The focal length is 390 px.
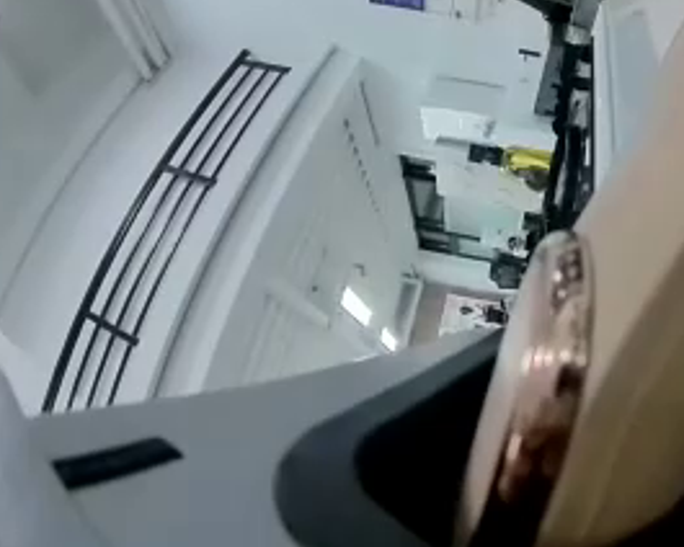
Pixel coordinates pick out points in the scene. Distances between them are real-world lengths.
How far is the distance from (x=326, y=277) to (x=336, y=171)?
1175 mm

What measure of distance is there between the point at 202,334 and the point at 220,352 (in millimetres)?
155

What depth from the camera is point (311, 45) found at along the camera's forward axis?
10.792 feet

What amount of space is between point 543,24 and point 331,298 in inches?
135.69

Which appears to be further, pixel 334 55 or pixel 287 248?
pixel 287 248

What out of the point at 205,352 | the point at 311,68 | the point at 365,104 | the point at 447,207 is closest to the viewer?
the point at 205,352

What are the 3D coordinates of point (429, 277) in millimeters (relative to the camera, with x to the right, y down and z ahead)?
(1039, 70, 4885)

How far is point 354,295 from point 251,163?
6.701 feet

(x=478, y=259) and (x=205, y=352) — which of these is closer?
(x=205, y=352)

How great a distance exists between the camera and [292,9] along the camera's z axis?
297.8 cm

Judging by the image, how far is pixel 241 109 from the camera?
3.515 m

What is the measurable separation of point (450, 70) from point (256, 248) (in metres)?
2.011

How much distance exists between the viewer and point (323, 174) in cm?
398.6

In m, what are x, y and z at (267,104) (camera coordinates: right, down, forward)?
(-0.672, -1.300, 3.169)

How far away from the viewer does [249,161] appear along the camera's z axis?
2982 mm

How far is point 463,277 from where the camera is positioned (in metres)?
4.655

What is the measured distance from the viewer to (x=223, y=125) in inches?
137.81

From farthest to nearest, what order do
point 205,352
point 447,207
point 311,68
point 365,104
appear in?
1. point 447,207
2. point 365,104
3. point 311,68
4. point 205,352

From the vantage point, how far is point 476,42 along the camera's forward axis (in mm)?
2467

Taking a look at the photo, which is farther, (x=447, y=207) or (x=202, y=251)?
(x=447, y=207)

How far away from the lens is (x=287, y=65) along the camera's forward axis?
3648 mm

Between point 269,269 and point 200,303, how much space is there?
542 millimetres

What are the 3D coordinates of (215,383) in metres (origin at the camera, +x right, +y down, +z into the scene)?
(-0.822, 0.705, 2.790)
